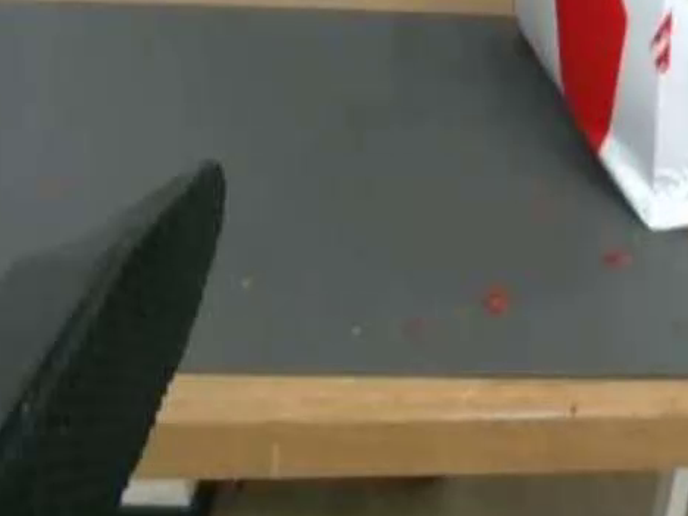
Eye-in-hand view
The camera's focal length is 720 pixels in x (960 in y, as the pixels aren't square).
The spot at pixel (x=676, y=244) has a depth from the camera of 304 mm.
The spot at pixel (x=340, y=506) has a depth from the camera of 1350 mm.
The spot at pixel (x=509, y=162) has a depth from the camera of 370 mm.
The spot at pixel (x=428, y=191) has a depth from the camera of 352 mm.
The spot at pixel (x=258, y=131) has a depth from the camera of 408 mm.
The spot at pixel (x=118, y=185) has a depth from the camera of 368 mm.
